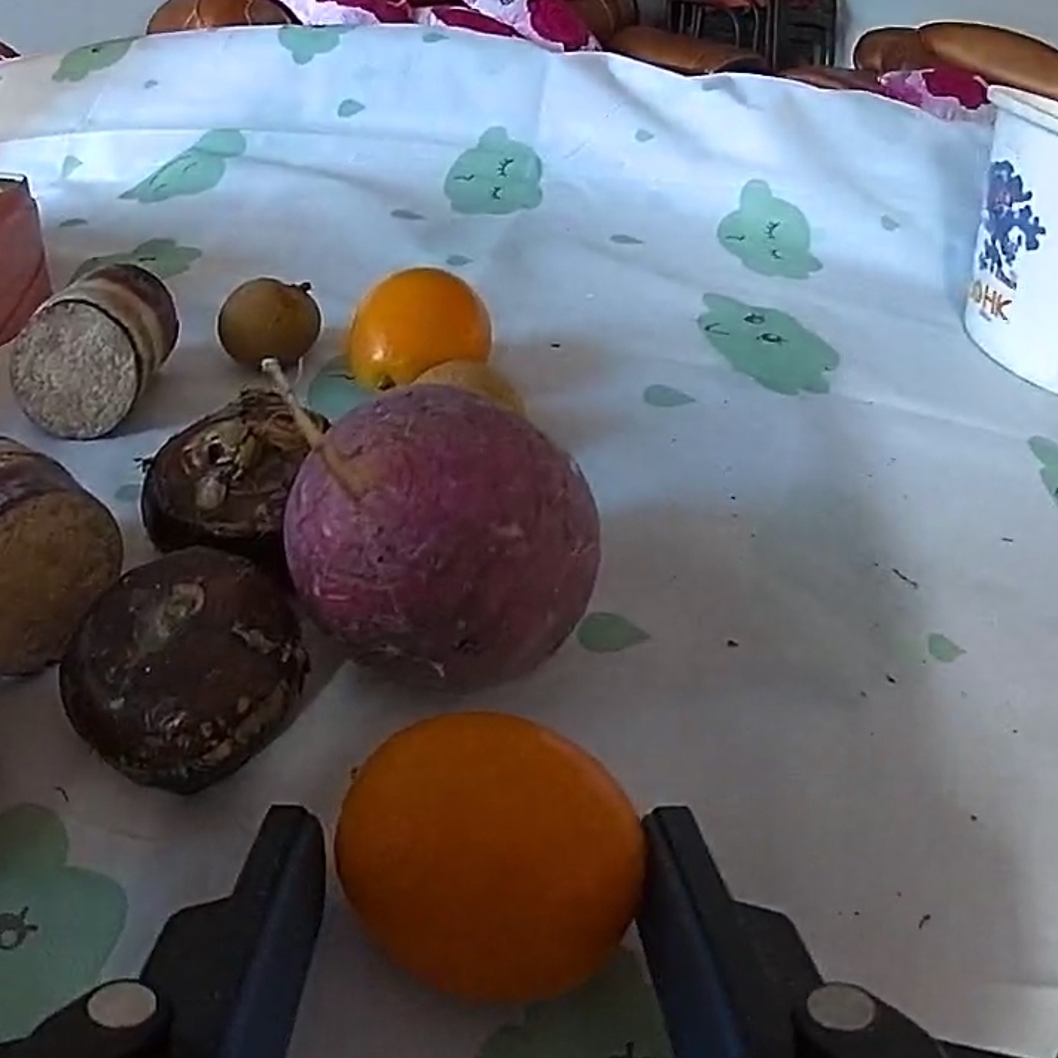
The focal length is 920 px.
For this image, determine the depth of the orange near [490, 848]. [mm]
About 101 millimetres.

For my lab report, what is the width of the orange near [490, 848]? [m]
About 0.037 metres.

